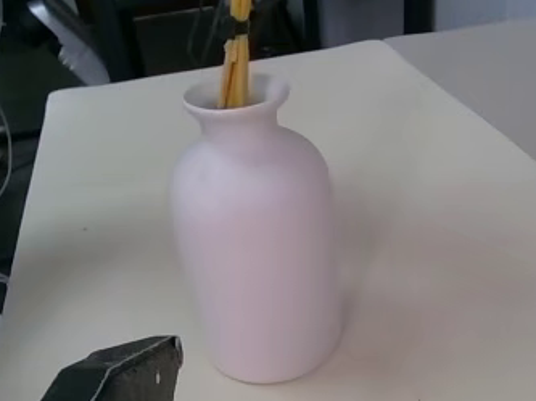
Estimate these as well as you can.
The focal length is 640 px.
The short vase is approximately three inches in width.
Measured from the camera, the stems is ten inches away.
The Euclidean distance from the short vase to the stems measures four inches.
